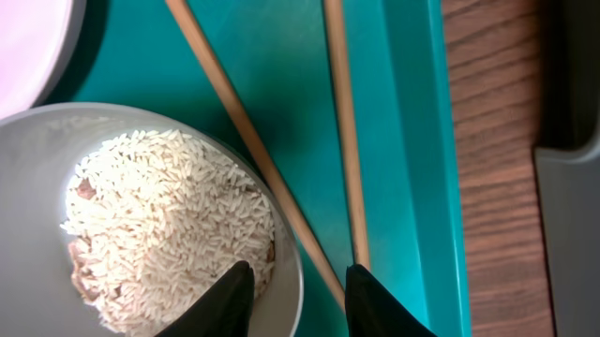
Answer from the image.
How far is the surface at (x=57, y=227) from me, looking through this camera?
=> The camera is 130mm from the surface at (x=57, y=227).
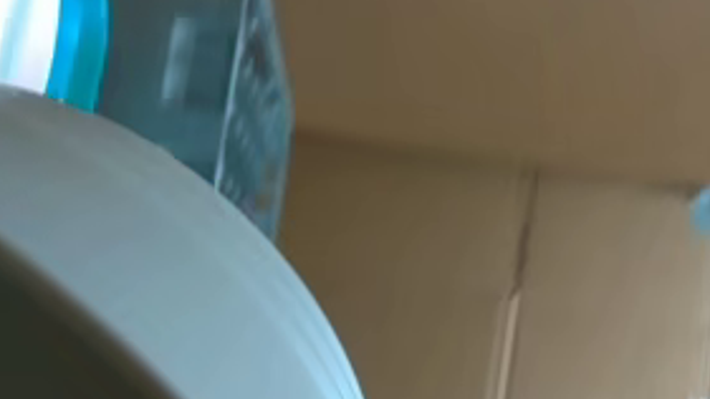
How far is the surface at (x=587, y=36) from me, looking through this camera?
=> The camera is 788mm from the surface at (x=587, y=36).
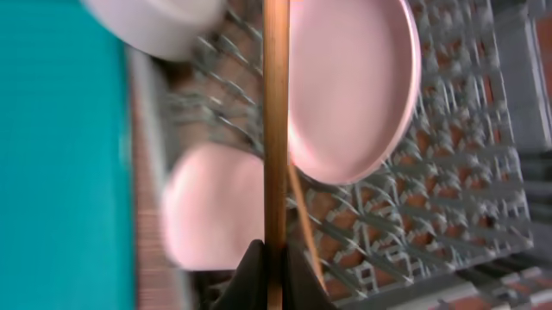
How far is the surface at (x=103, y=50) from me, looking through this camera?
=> The camera is 313mm from the surface at (x=103, y=50).
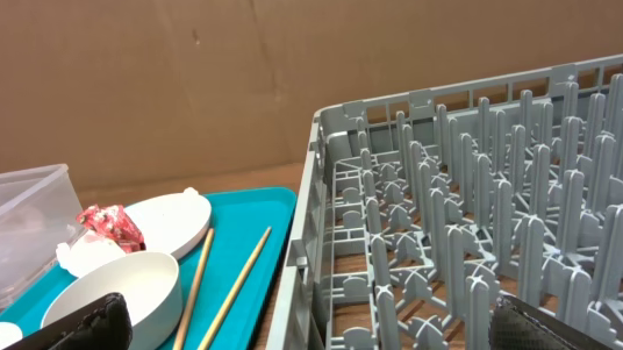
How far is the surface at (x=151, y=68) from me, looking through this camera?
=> The camera is 608mm from the surface at (x=151, y=68).
